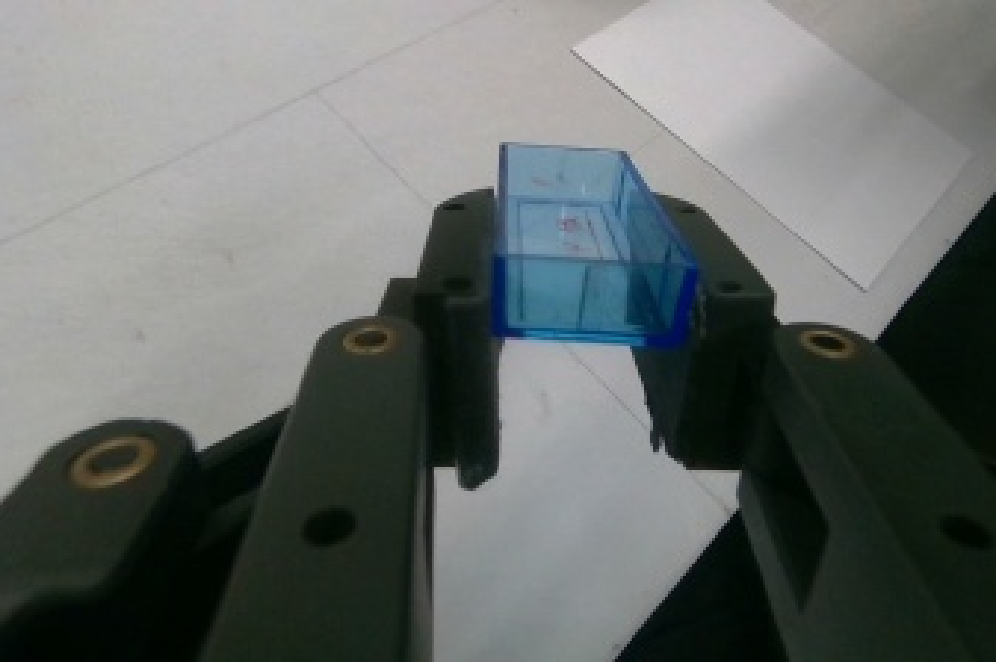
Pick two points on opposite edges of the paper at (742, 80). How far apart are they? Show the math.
Physical span ≈ 14.7 cm
Edges: (647, 4), (917, 220)
Span in pixels = √((917 - 647)² + (220 - 4)²) = 346 px
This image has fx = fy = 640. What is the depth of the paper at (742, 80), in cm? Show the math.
Distance from the camera = focal length · physical span / span in pixels = 640 · 14.7 / 346 = 27.2 cm
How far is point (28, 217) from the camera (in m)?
0.190
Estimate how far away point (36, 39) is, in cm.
22.2
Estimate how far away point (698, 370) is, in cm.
8.8
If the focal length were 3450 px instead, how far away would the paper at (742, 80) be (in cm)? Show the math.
Distance from the camera = focal length · physical span / span in pixels = 3450 · 14.7 / 346 = 146.6 cm
